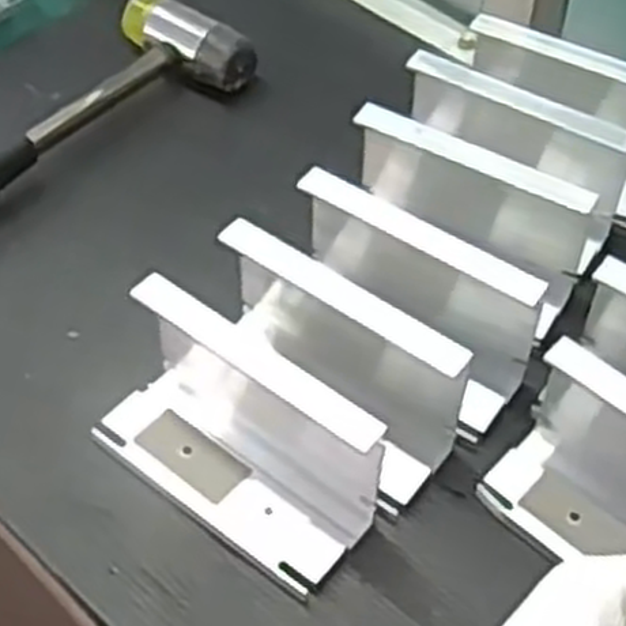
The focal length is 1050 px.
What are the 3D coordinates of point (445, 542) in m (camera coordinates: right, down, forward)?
(0.059, 0.102, 0.466)

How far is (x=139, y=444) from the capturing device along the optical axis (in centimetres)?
49.1

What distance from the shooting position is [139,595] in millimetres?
452

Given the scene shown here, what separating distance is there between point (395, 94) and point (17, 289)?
25.9 cm

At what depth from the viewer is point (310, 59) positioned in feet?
2.198

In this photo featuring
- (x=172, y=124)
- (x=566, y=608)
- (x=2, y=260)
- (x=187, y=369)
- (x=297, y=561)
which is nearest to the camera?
(x=566, y=608)

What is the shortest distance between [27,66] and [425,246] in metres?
0.329

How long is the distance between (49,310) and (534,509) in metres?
0.266

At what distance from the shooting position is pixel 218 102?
0.652m

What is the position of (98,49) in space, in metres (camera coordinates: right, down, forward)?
(-0.138, -0.170, 0.677)

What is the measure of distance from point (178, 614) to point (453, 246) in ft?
0.664

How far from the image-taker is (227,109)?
0.649 m

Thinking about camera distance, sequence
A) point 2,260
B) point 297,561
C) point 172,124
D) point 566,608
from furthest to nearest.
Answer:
point 172,124
point 2,260
point 297,561
point 566,608

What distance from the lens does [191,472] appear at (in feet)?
1.582

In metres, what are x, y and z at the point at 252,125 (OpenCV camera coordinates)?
(-0.037, -0.114, 0.640)

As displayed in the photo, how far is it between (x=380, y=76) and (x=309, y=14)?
0.084 m

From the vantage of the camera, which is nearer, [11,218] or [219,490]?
[219,490]

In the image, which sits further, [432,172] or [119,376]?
[432,172]

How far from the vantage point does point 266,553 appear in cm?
45.8

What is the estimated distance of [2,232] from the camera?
591 millimetres

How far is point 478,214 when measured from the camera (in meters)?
0.588

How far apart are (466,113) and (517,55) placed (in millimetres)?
52
